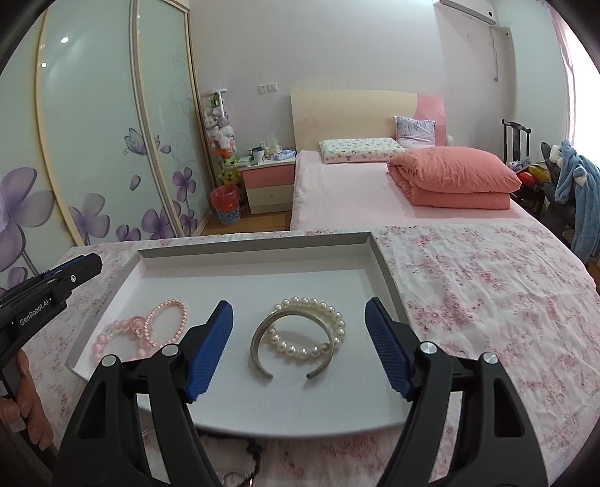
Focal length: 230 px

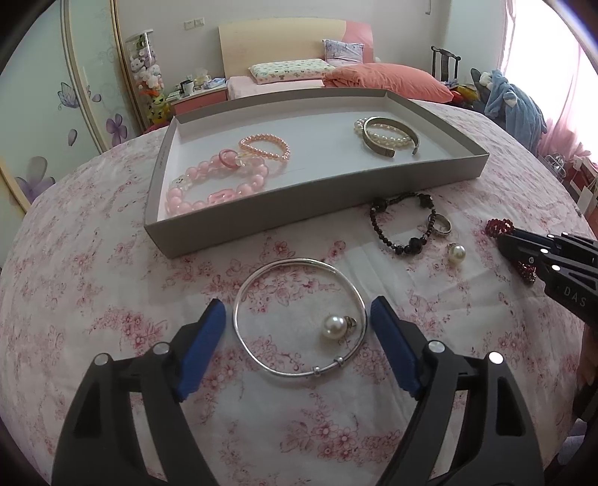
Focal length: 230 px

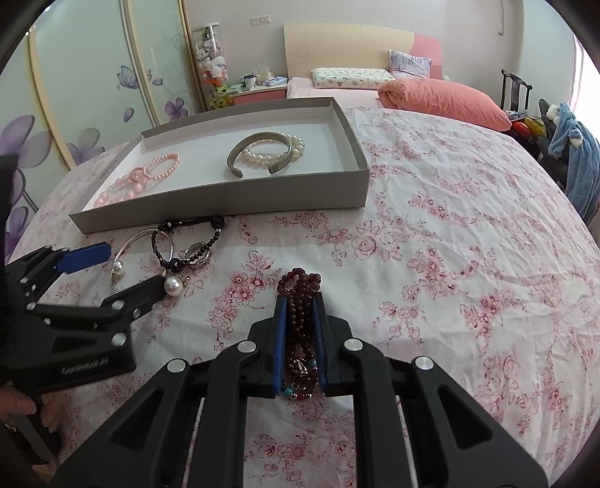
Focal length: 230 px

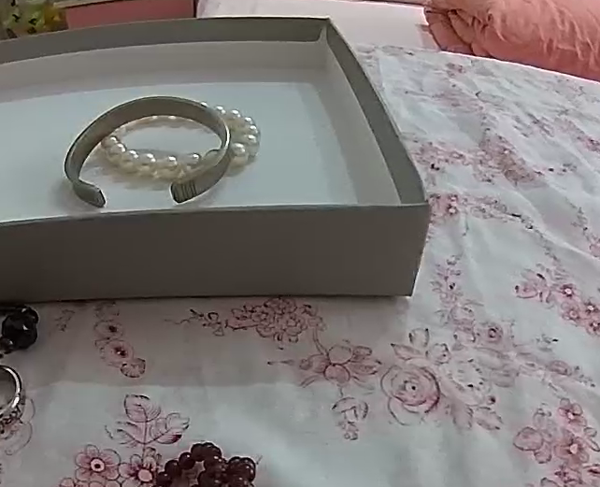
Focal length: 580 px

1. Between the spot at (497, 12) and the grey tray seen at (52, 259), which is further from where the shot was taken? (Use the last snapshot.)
spot at (497, 12)
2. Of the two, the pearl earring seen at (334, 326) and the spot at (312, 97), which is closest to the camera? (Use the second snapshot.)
pearl earring seen at (334, 326)
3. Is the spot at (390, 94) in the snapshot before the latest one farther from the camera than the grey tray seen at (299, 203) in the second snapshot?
yep
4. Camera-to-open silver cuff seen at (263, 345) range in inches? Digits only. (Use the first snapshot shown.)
7.4
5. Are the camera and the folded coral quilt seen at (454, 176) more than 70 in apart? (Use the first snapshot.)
nope
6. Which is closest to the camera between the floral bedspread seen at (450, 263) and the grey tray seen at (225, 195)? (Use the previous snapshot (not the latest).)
floral bedspread
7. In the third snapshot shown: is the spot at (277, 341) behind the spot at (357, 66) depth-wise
nope
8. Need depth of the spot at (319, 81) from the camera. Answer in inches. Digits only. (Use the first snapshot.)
66.4
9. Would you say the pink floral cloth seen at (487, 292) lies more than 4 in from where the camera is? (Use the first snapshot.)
yep
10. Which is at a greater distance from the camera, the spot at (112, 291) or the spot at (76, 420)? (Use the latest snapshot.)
spot at (112, 291)
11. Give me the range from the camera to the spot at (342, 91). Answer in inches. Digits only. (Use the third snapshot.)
52.7
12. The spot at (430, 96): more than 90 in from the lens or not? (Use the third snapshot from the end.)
nope
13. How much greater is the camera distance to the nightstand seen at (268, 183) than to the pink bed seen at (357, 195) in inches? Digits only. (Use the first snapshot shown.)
28.8
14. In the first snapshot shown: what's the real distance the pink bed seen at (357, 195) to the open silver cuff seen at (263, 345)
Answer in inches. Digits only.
42.7
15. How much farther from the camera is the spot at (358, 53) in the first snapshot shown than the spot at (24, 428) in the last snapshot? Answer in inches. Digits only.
53.9
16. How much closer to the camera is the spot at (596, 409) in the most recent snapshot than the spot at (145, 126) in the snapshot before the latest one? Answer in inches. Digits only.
39.5
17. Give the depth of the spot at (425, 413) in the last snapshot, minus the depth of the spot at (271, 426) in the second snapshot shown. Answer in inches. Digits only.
2.6
